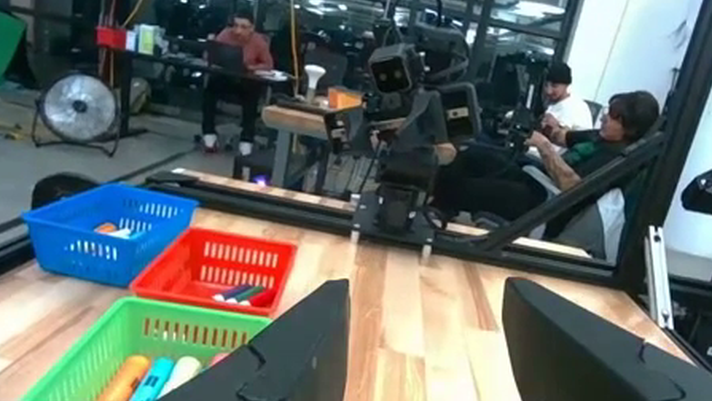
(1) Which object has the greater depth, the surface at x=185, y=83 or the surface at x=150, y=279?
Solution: surface at x=185, y=83
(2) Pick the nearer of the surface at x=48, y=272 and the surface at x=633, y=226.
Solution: surface at x=48, y=272
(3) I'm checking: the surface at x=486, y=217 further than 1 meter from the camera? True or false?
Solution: True.
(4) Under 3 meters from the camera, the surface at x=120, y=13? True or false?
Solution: False.
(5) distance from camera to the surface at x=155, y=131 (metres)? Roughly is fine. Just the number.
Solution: 4.9
